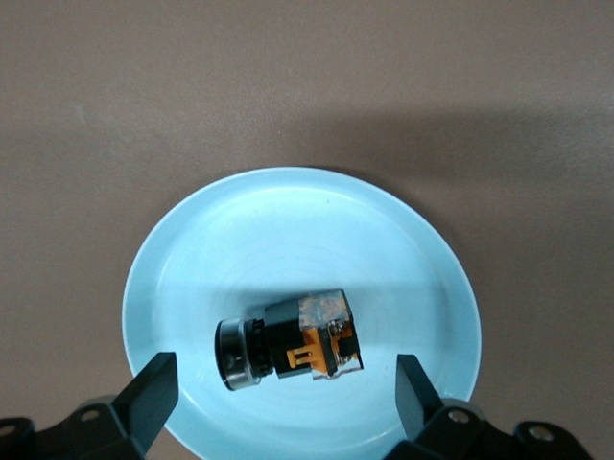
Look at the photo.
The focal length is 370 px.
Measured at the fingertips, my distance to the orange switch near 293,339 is 15 millimeters.
